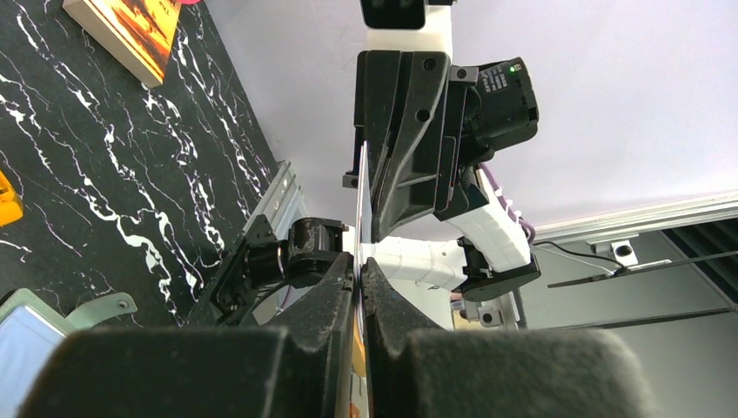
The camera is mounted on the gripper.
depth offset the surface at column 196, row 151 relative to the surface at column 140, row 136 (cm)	9.1
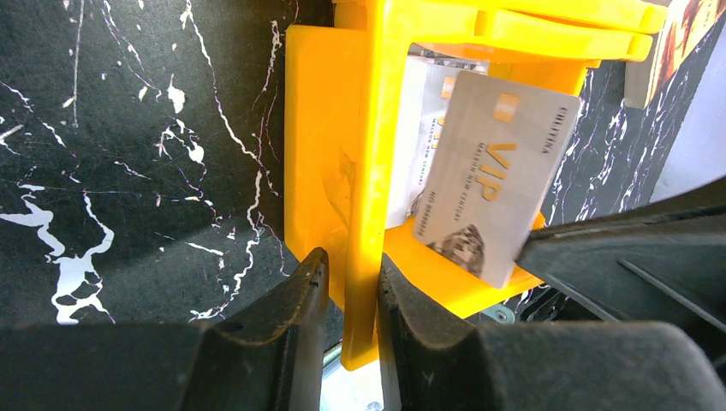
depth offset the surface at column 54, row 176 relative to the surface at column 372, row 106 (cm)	2.9
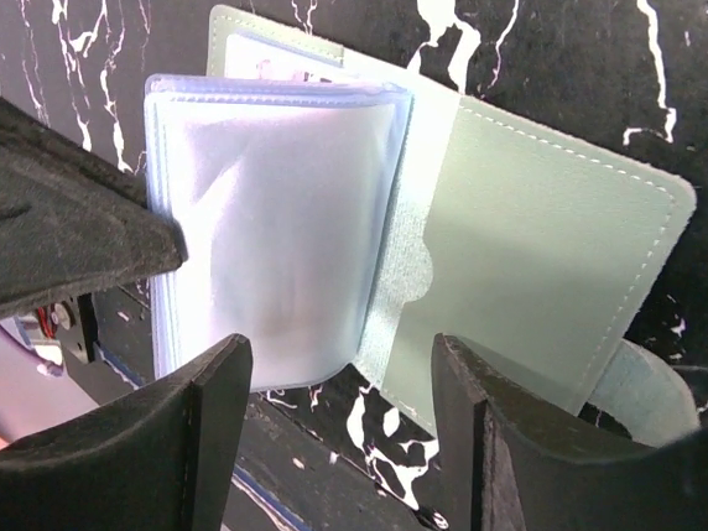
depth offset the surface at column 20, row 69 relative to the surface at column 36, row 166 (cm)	19.1
